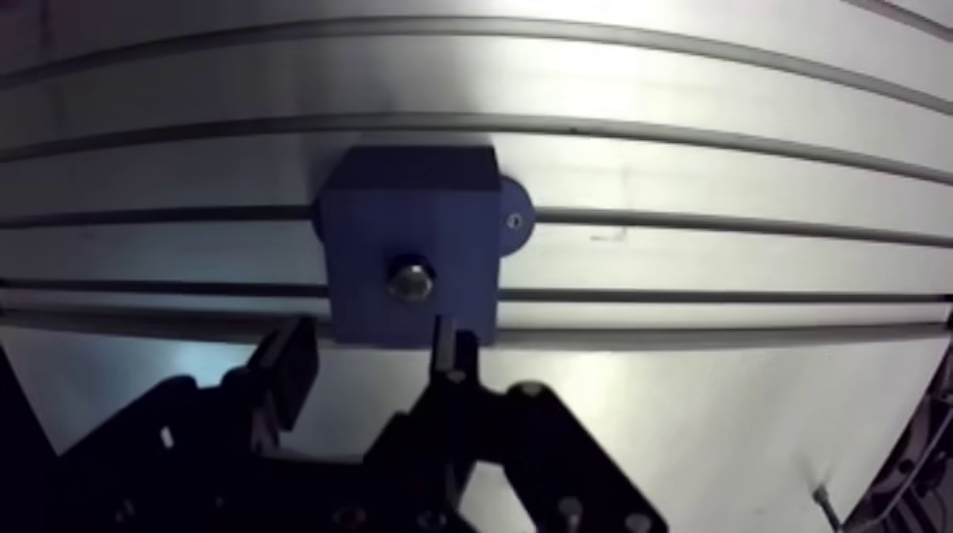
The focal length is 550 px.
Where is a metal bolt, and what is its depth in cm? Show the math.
Position in the image: (411, 279)
Opposite edges: (387, 283), (433, 283)
Size in pixels = 433 - 387 = 46 px
True size ≈ 1.9 cm
Depth = focal length × true size / size in pixels = 550 × 1.9 / 46 = 22.7 cm
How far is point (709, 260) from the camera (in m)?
0.30
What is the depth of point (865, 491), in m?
0.43
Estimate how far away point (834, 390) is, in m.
0.35
